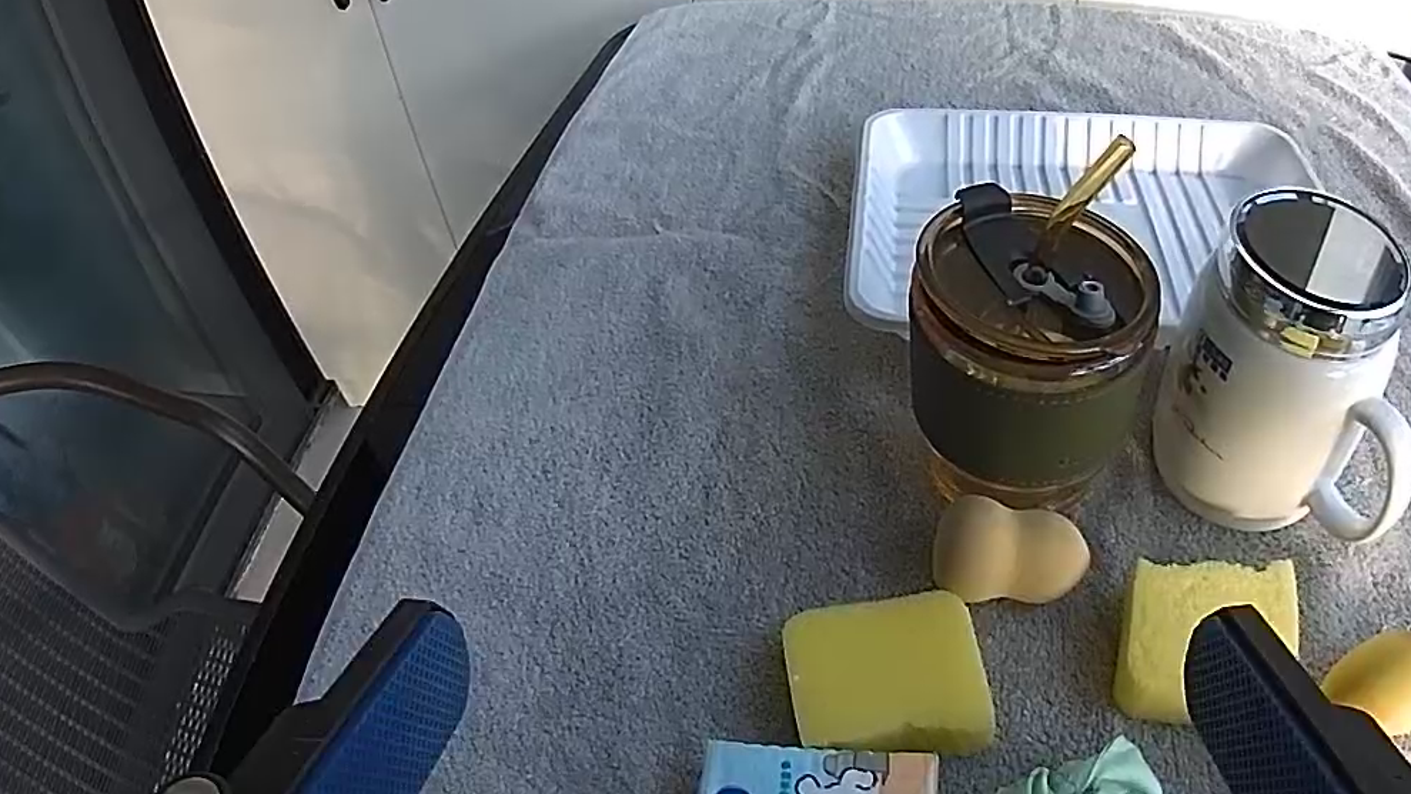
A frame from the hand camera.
Q: How far is the white tray near <1189, 174> to the beige gourd-shaped puff near <990, 549>? Round it. Spell it out.
A: thirty-three centimetres
Q: Depth check: which is nearer the camera, the beige gourd-shaped puff near <990, 549> or the white tray near <1189, 174>?
A: the beige gourd-shaped puff
Q: Do you know how wide the beige gourd-shaped puff near <990, 549> is? Round it. Spell it out.
A: three centimetres
